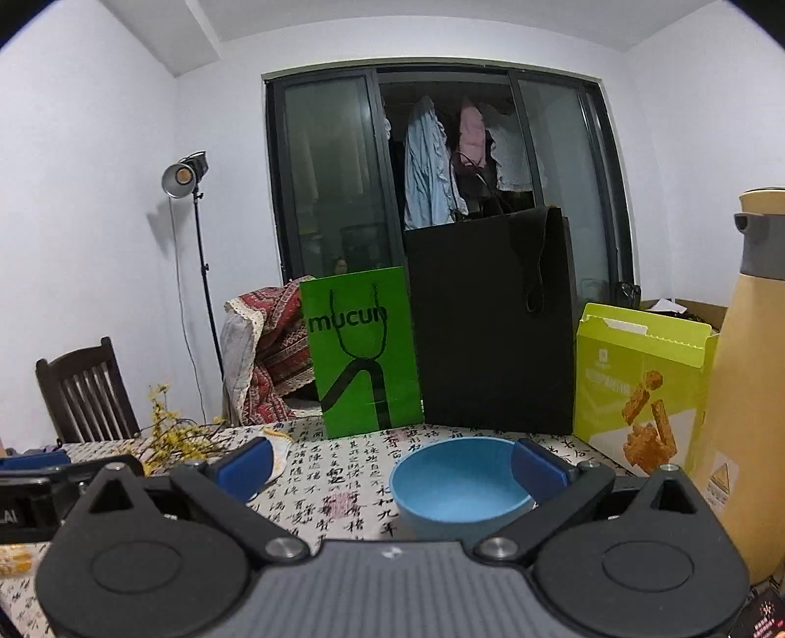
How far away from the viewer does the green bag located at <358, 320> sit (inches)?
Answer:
About 23.4 inches
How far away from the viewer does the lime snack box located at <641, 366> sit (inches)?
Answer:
About 13.7 inches
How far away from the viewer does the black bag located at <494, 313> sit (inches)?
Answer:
About 20.8 inches
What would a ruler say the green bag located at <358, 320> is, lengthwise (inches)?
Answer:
About 10.8 inches
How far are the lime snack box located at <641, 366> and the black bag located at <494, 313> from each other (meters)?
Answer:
About 0.236 meters
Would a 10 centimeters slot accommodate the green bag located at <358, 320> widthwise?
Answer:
No
